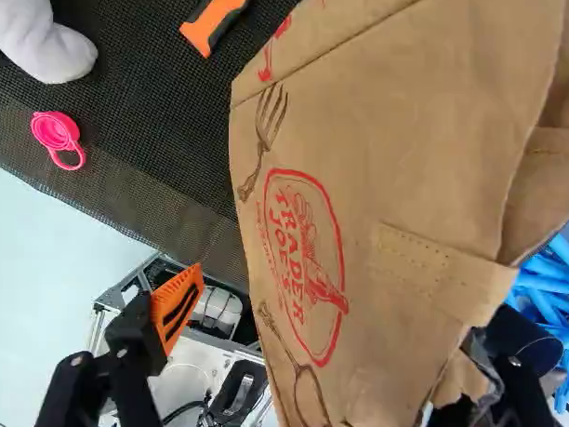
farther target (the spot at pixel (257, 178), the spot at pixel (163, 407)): the spot at pixel (163, 407)
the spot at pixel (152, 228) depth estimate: 39 cm
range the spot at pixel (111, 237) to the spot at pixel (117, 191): 92 cm
